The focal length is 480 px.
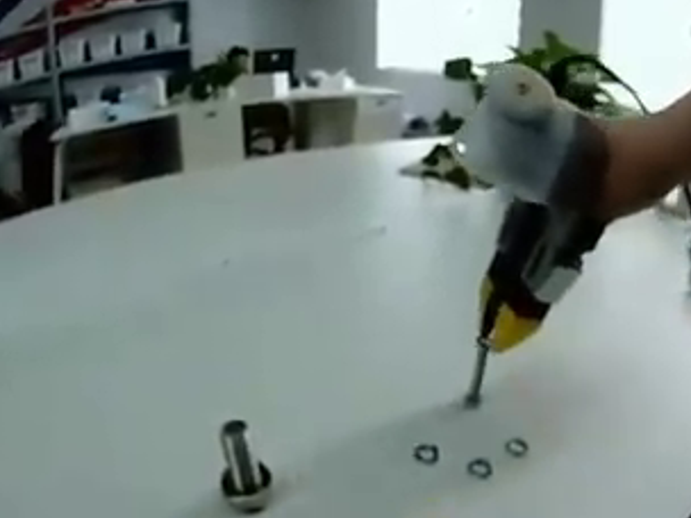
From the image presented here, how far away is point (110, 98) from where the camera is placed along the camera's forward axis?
4.355 metres

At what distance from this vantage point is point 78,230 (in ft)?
2.697

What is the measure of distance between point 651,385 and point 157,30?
17.010 ft

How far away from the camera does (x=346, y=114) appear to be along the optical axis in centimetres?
341.4

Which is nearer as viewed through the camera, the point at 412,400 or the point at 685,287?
the point at 412,400

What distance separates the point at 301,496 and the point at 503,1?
3510 mm

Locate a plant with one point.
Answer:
(564, 64)

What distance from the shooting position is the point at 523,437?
0.347 m

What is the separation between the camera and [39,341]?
1.560 feet

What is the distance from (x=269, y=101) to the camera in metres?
3.018

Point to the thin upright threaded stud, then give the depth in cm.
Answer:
(478, 378), 37.4 cm

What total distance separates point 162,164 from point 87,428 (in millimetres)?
3348

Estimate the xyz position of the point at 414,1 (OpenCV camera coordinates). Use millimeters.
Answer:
(564, -2197, 3611)

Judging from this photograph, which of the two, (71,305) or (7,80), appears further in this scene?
(7,80)

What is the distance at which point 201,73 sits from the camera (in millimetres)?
3133

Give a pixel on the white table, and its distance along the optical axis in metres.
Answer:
(155, 326), 0.502 metres

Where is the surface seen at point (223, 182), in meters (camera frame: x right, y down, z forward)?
(-0.266, -0.175, 1.042)

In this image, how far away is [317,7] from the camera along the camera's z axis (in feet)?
15.267

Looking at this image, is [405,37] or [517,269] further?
[405,37]

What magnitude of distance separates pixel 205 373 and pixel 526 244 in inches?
11.77
